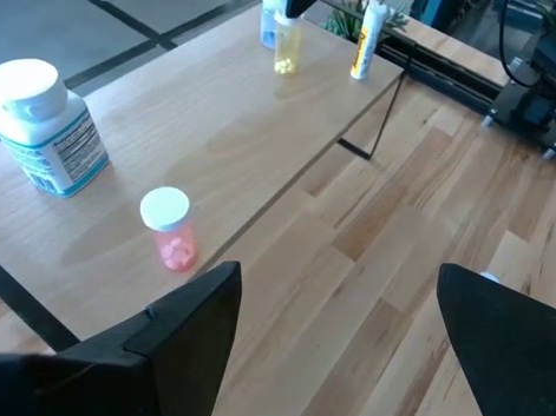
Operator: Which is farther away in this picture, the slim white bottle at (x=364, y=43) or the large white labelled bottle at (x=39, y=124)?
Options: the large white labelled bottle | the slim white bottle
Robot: the slim white bottle
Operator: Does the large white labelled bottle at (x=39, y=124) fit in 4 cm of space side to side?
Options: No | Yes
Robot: No
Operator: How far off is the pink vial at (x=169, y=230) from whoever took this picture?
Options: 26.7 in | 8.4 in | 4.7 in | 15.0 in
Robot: 8.4 in
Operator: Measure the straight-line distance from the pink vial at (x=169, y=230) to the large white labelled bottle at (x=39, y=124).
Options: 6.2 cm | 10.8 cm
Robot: 10.8 cm
